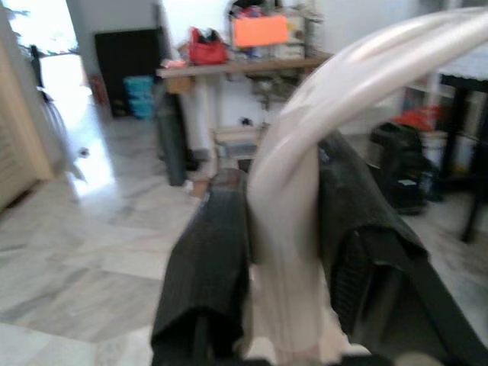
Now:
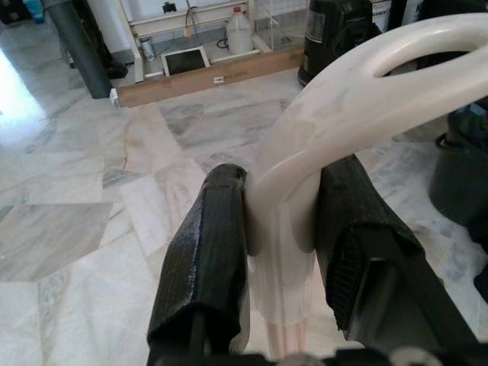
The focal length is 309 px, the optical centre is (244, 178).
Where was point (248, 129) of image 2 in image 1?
hidden
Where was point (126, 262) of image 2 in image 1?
hidden
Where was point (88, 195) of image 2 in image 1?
[154, 271]
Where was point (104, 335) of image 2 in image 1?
out of view
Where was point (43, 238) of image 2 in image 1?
[108, 303]
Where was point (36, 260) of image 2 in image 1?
[100, 323]
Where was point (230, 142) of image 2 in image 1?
hidden
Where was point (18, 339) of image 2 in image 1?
out of view
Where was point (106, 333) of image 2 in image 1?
out of view
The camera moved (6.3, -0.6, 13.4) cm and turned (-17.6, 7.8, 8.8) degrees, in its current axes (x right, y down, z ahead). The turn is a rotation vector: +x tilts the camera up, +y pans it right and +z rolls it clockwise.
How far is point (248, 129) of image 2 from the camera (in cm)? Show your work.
In image 1: hidden, so can't triangulate
Depth ≈ 130.4 cm
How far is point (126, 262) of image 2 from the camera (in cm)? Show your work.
In image 1: hidden, so can't triangulate
Depth ≈ 90.7 cm
